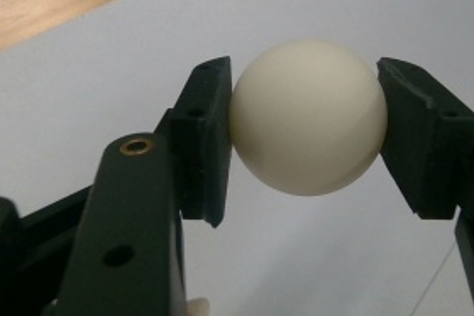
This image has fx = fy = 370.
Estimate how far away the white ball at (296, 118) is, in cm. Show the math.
Actual span ≈ 4.4 cm
Edges: (231, 118), (386, 118)
Apparent span = 386 − 231 = 155 px
Depth = focal length × actual span / apparent span = 370 × 4.4 / 155 = 10.5 cm
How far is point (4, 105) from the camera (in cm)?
22.8
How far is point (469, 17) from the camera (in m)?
0.343
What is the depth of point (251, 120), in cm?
10.0
